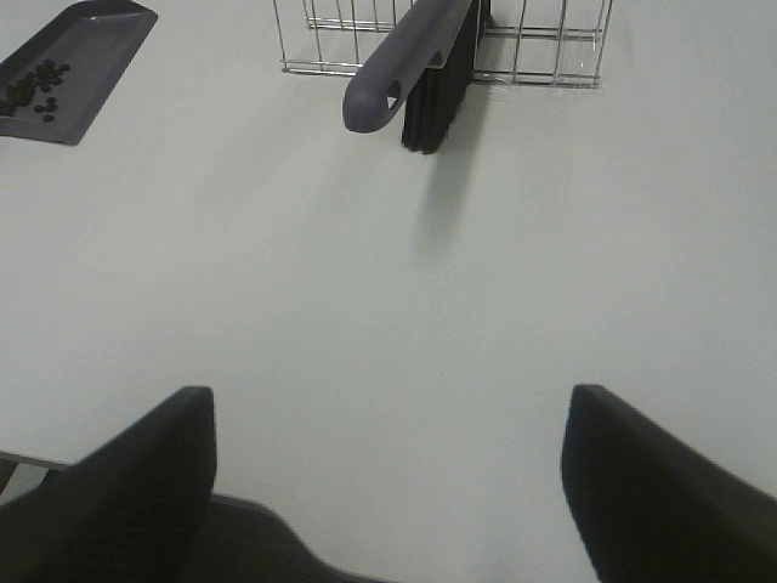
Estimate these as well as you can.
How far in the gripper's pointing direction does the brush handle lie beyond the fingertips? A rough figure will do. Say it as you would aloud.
three hundred one millimetres
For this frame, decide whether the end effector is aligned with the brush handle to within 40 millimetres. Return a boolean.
false
